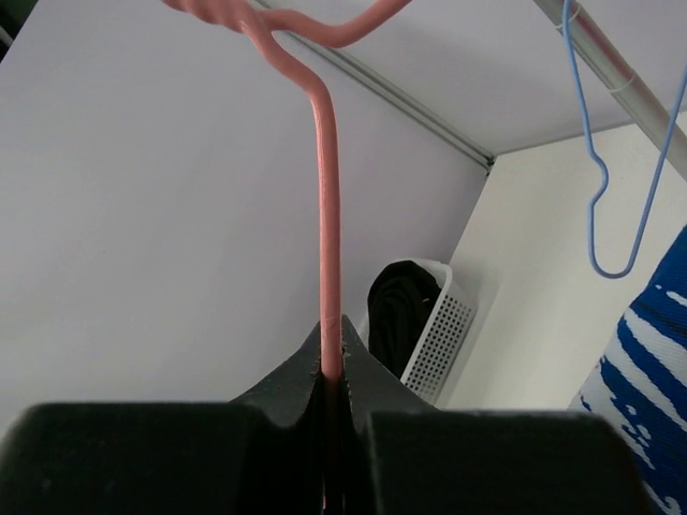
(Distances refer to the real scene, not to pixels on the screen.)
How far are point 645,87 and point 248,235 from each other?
0.689 m

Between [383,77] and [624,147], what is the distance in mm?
485

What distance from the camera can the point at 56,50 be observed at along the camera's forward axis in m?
0.736

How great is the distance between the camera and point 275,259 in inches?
34.96

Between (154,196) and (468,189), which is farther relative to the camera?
(468,189)

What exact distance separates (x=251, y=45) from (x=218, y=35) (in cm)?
6.5

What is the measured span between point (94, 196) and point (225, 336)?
0.363 metres

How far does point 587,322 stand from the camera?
1.876 feet

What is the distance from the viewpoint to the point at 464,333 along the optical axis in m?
0.775

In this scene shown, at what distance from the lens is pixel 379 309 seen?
2.448ft

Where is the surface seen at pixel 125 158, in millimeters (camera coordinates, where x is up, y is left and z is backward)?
(193, 410, -783)

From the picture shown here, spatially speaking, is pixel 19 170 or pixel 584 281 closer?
pixel 584 281

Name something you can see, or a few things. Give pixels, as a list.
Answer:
- pink hanger (326, 215)

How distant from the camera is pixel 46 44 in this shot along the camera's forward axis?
73.0cm

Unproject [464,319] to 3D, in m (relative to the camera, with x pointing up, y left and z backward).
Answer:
(-0.106, -0.220, -0.766)

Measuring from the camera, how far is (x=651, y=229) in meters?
0.552

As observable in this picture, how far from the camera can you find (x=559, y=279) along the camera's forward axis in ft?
2.123

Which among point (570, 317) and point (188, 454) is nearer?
point (188, 454)
